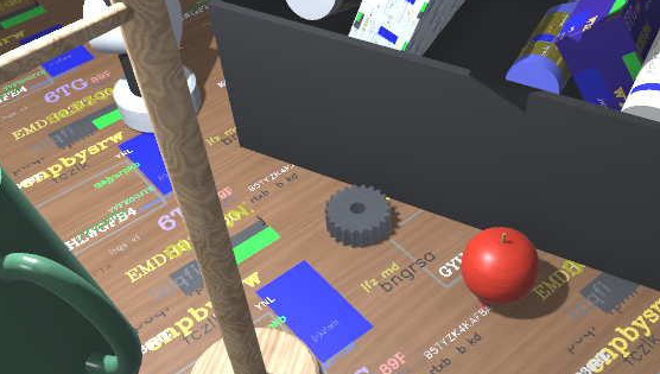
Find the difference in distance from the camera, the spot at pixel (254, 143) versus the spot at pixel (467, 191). ~11.5 centimetres
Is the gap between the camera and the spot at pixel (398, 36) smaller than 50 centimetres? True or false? false
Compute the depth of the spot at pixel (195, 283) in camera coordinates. ~70.0 centimetres
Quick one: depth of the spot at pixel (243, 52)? ~72.2 centimetres
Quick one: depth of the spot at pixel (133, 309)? ~68.6 centimetres
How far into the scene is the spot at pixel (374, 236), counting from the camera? ~71.2 centimetres
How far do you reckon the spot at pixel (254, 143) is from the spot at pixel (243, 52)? ~11.4 centimetres
